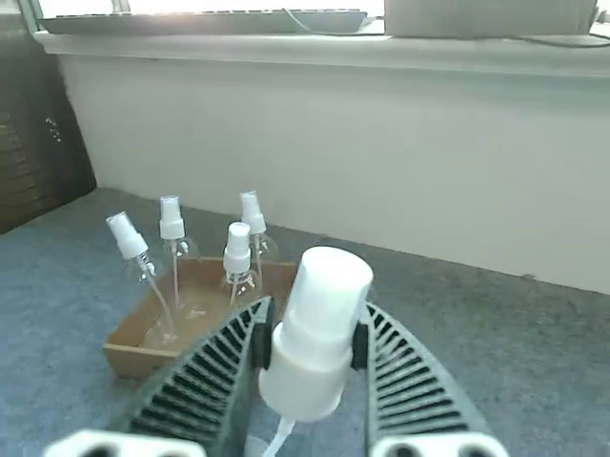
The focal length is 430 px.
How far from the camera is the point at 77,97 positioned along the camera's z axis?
0.69 m

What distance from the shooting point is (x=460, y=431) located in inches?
3.12

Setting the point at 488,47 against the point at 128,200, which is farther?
the point at 128,200

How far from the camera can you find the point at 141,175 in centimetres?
72.0

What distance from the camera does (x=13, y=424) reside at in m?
0.37

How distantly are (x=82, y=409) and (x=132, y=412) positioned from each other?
36.6 cm

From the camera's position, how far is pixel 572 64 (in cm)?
36.5

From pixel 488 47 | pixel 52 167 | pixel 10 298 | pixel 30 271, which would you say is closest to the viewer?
pixel 488 47

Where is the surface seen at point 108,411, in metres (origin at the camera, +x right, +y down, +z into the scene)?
(-0.181, 0.159, 0.375)

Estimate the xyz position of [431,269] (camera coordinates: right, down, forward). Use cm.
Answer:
(14.0, 5.0, 52.3)

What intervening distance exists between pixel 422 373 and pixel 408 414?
1.3 centimetres

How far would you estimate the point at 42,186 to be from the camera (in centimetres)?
70.6

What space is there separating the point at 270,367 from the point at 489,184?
16.43 inches

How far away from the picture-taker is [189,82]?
0.58 meters

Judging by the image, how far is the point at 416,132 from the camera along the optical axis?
48.1 cm

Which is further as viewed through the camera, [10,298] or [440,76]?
[10,298]

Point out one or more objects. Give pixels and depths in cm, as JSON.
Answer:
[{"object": "box", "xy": [129, 355], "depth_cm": 38.4}]

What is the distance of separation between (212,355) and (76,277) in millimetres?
522
